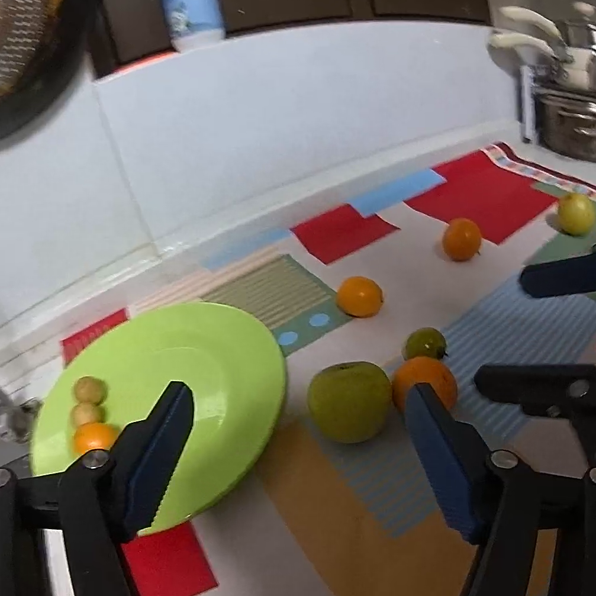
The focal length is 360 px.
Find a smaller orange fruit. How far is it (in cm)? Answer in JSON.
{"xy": [360, 298], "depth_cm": 28.6}
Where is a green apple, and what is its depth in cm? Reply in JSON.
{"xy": [350, 396], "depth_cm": 18.6}
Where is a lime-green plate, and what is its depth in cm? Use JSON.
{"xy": [215, 348], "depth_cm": 28.7}
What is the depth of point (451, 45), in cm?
44.8
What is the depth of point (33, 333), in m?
0.327
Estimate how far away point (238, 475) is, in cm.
18.4
